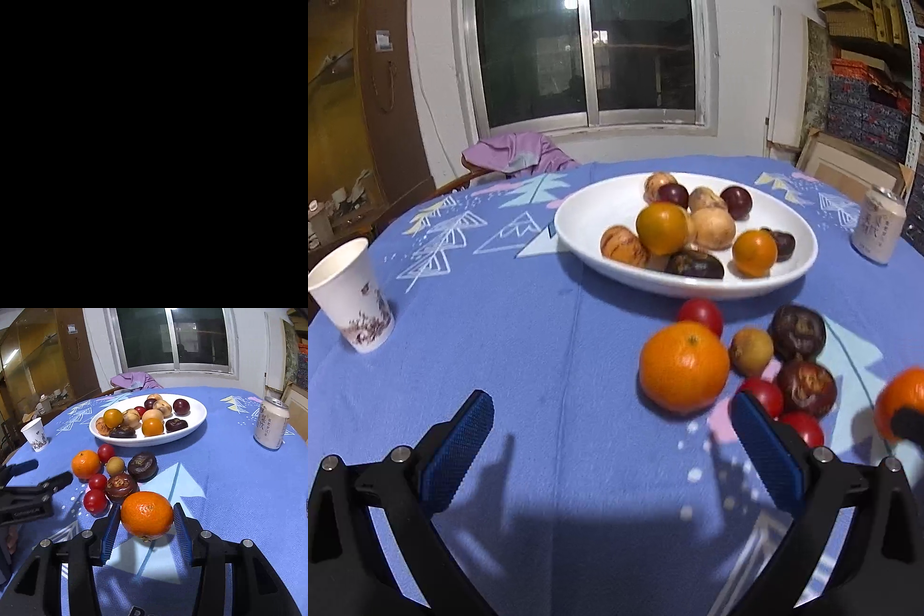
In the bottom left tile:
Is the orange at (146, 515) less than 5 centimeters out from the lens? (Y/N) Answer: N
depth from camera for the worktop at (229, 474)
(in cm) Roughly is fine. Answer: 19 centimeters
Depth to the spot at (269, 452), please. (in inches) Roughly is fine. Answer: 8 inches
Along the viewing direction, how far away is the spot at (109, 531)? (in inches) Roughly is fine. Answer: 3 inches
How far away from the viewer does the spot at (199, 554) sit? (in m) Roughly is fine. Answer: 0.06 meters
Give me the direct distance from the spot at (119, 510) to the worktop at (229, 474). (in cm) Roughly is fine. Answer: 16 centimeters
